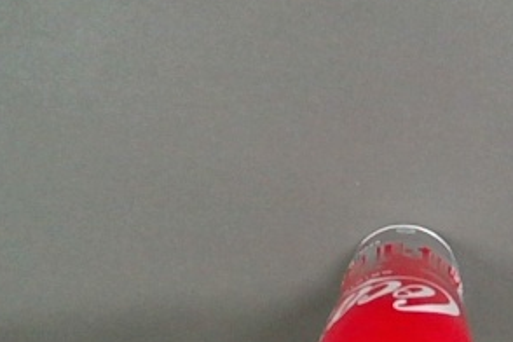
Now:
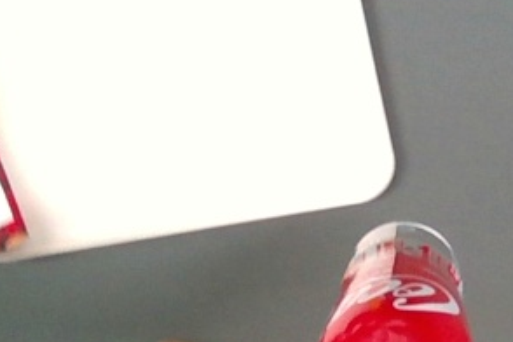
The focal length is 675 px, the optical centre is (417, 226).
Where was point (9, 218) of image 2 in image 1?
out of view
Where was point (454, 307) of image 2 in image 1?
moved
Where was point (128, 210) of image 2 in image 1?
out of view
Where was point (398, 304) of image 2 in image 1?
moved
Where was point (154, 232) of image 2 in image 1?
out of view
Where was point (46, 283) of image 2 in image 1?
out of view
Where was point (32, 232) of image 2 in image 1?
out of view
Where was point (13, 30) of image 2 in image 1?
out of view
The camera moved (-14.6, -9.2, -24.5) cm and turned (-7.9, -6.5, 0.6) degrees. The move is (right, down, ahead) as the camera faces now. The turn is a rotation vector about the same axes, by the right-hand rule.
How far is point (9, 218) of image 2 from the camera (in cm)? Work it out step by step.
Same point in image 1: out of view, so can't triangulate
Depth by eye ~ 53.4 cm
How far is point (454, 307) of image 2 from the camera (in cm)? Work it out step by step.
Same point in image 1: it moved, so can't triangulate
Depth by eye ~ 22.1 cm
